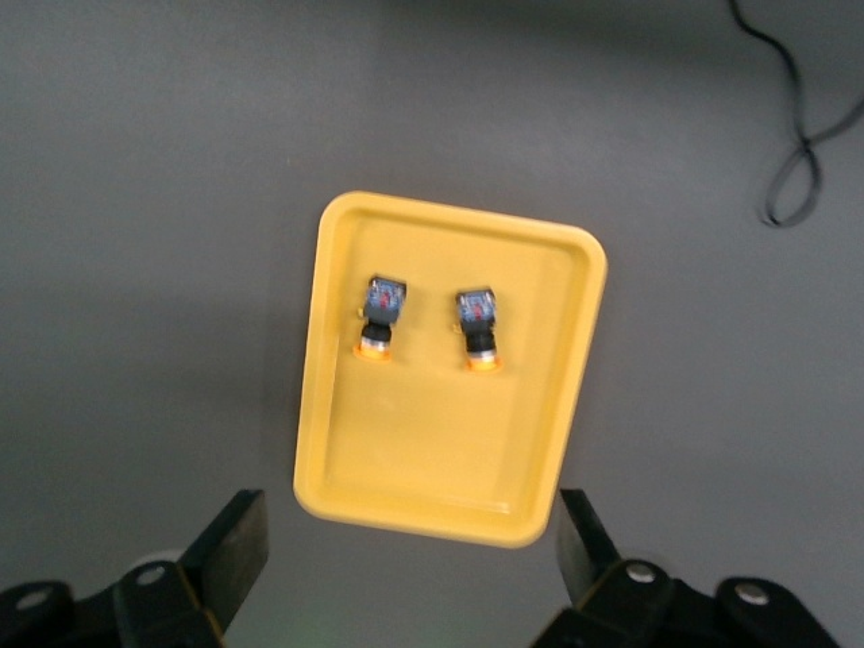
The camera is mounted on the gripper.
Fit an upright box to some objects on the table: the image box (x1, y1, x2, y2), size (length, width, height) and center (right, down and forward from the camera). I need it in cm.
1. yellow plastic tray: [294, 192, 606, 547], [33.6, 26.7, 3.3], [0.9, 5.6, 52.3] cm

